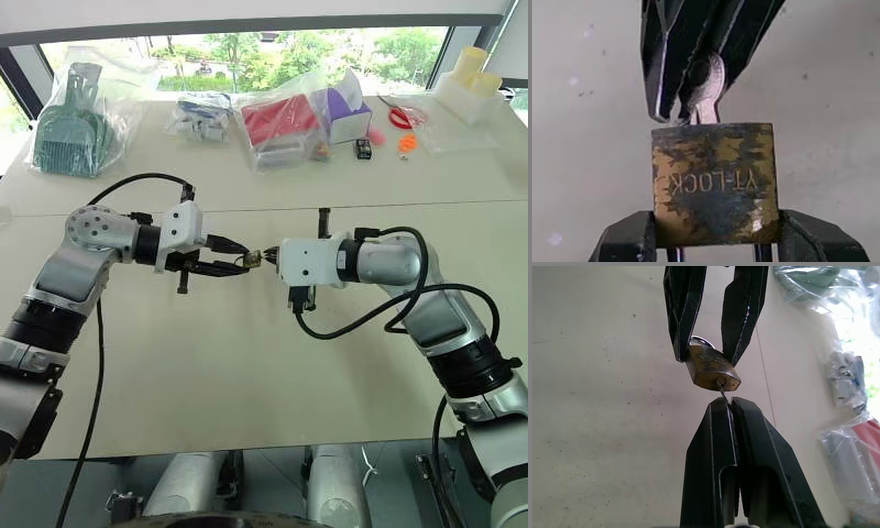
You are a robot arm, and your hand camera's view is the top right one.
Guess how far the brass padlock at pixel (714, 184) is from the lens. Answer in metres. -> 0.095 m.
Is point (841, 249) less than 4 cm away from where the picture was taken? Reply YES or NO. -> NO.
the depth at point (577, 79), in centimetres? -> 25.9 cm.
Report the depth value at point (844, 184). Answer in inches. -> 7.5 in.
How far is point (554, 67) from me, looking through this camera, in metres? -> 0.269 m.
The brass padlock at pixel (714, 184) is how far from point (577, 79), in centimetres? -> 18.0 cm.
